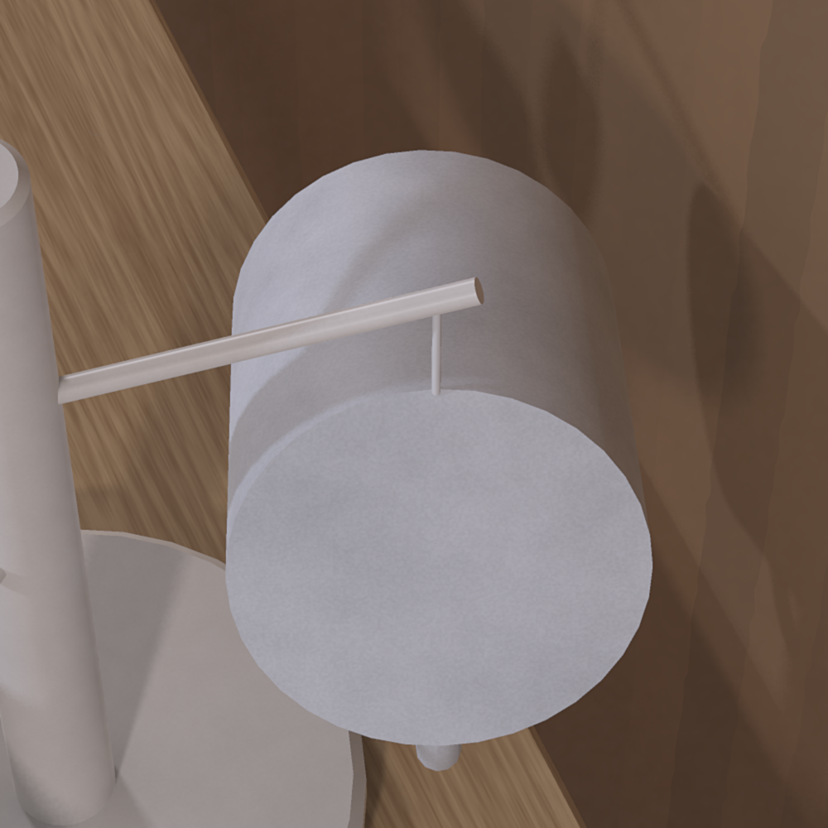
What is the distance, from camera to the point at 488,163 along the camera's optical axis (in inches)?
32.48

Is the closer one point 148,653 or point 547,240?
point 547,240

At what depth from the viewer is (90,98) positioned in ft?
3.277

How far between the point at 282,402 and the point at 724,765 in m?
0.294

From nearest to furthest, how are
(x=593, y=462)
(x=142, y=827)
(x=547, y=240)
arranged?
(x=593, y=462) < (x=547, y=240) < (x=142, y=827)

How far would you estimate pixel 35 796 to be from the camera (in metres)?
0.854

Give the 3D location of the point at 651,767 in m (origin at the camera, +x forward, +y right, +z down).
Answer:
(1.086, 0.069, 0.103)

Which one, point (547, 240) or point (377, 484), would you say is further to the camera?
point (547, 240)

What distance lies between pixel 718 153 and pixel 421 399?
5.37 inches

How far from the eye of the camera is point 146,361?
0.726m

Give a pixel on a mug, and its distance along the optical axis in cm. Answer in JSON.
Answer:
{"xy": [418, 496], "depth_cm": 74.9}

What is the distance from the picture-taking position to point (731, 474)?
916mm

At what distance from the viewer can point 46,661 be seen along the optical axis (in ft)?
2.625

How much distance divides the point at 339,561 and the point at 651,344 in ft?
0.671

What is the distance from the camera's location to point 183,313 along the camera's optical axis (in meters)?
0.960

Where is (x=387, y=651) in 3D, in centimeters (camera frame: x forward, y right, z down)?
(76.9, -0.5, 4.9)

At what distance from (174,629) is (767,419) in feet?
0.492

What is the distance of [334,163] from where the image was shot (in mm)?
1197
